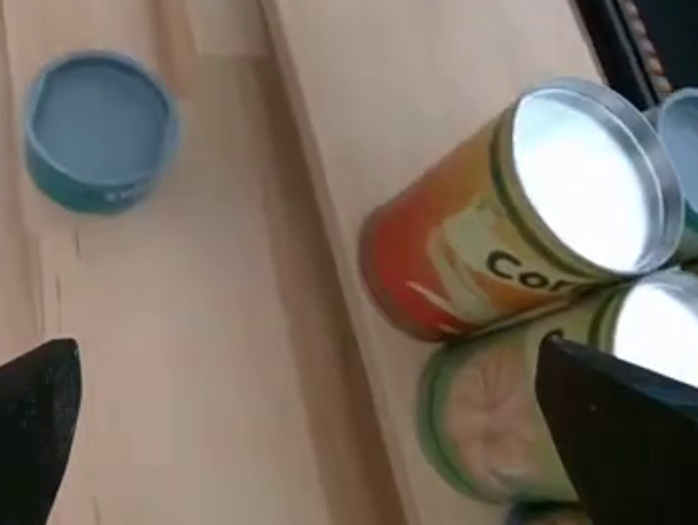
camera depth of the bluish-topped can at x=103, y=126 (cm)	28.1
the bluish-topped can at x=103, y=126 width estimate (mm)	64
